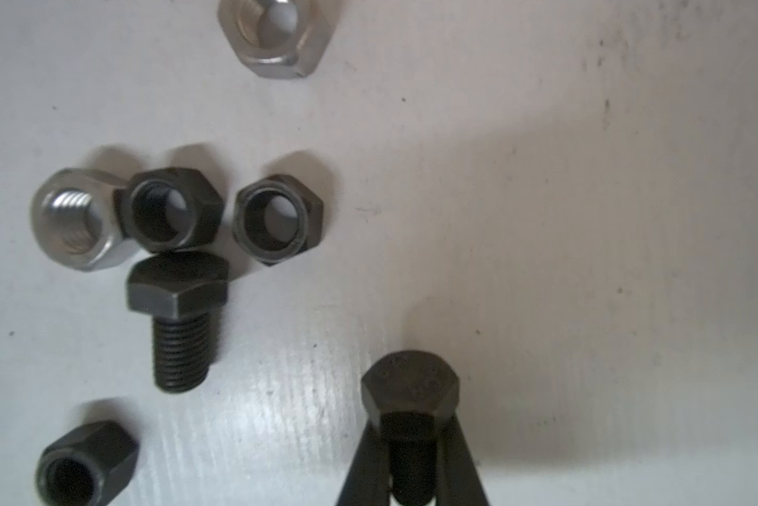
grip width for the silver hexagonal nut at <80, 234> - 2.4 cm
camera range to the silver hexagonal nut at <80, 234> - 9.9 cm
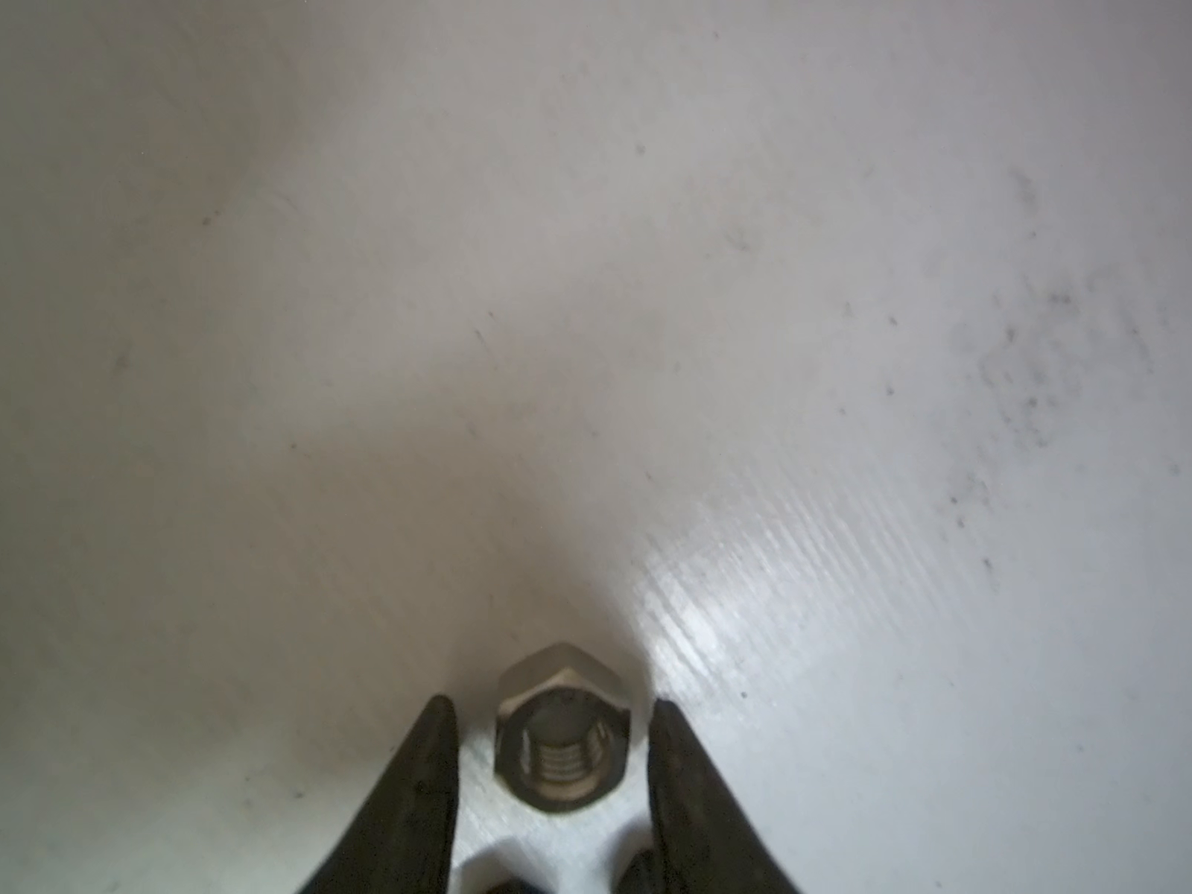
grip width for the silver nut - 2.3 cm
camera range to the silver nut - 9.2 cm
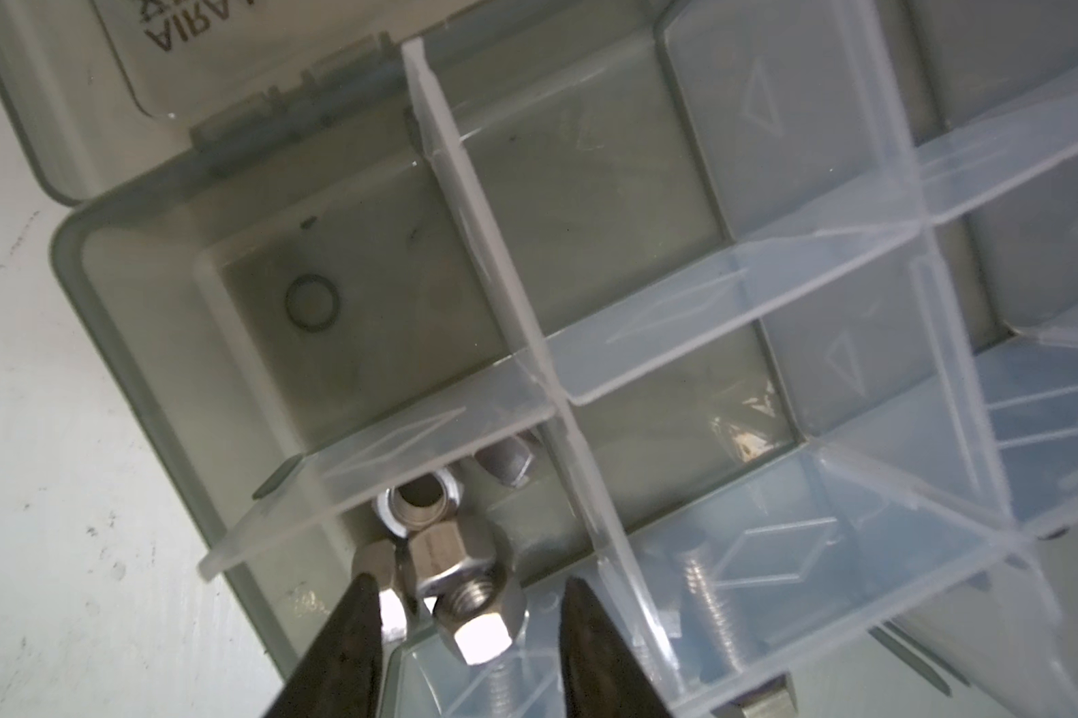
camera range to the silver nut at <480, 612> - 12.0 cm
